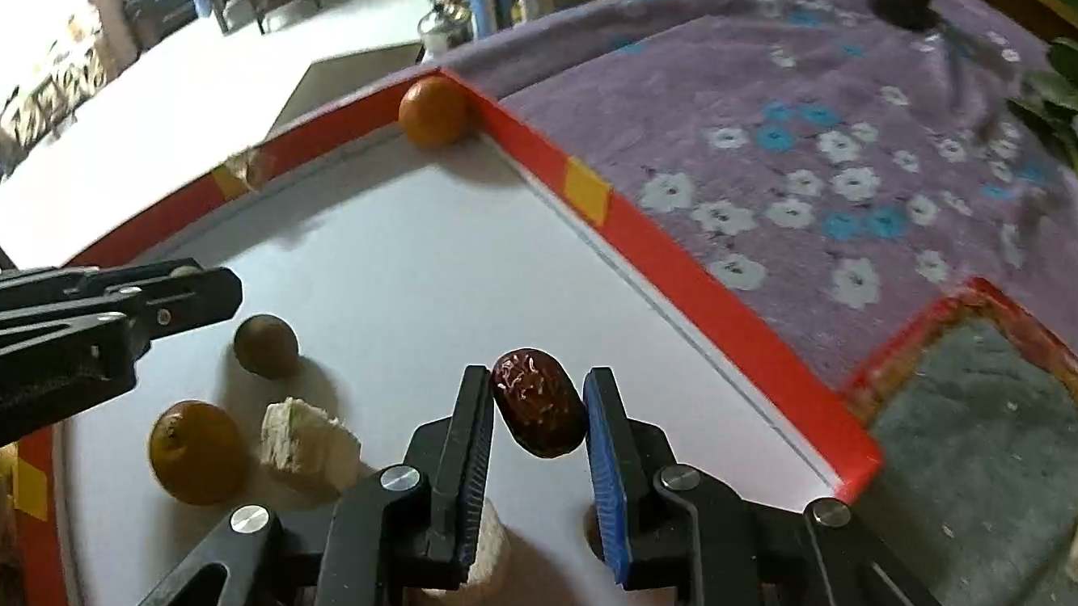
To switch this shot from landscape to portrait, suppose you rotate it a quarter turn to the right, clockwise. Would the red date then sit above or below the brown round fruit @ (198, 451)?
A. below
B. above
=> A
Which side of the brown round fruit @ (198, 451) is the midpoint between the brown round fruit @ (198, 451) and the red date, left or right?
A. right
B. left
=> A
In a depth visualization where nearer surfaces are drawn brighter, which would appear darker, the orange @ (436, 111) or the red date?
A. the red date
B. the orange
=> B
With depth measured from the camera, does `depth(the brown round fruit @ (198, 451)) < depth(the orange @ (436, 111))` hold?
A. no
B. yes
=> B
